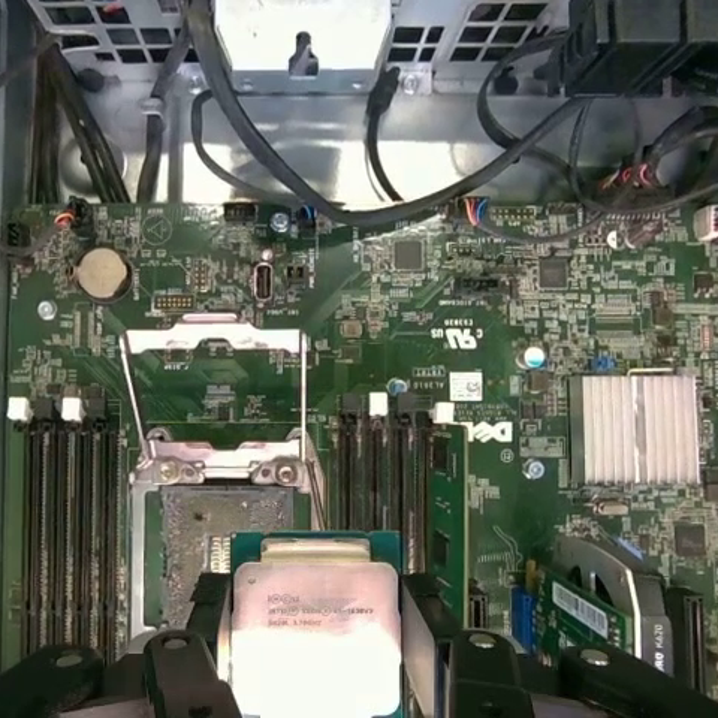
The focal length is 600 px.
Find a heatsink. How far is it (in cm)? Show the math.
Location: (633, 431)
Endpoints: (572, 427), (699, 427)
Size in the image = 699 - 572 = 127 px
True size ~ 4.8 cm
Distance = focal length * true size / size in the image = 600 * 4.8 / 127 = 22.7 cm
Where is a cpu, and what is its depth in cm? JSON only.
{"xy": [308, 636], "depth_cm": 14.9}
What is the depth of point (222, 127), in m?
0.258
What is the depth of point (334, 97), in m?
0.257
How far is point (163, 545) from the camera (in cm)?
23.1
